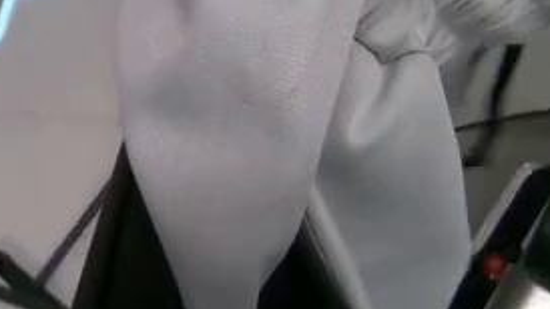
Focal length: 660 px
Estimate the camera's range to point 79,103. 127.9 cm
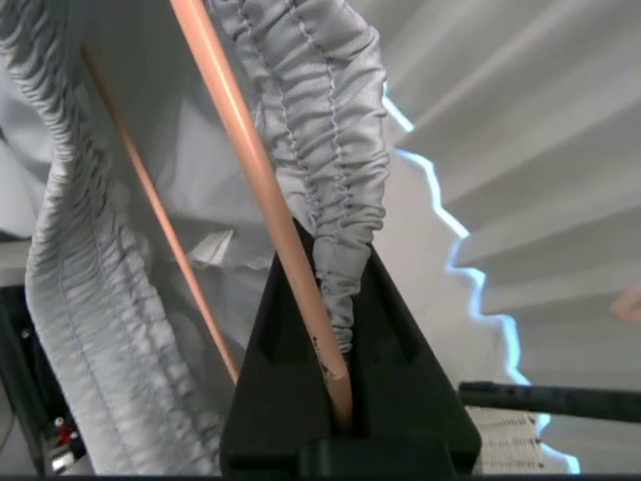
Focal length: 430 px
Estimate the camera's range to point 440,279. 137.5 cm
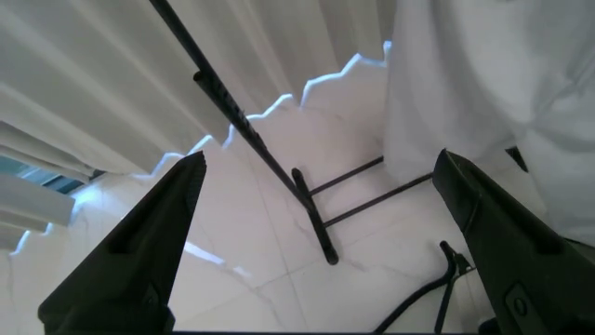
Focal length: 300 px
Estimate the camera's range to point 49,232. 153.5 cm
